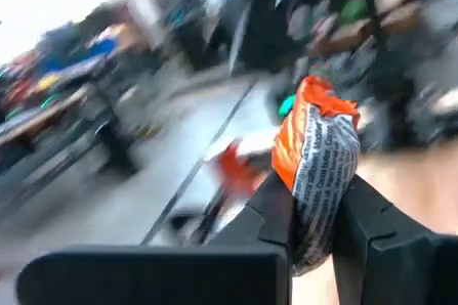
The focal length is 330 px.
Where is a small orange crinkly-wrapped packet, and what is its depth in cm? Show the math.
Pixel: (315, 151)
Opposite edges: (271, 164), (346, 187)
Span in pixels = √((346 − 271)² + (187 − 164)²) = 78 px
Actual span ≈ 2.1 cm
Depth = focal length × actual span ÷ span in pixels = 330 × 2.1 ÷ 78 = 8.9 cm
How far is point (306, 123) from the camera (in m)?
0.085
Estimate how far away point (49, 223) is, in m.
3.004
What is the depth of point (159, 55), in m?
5.206
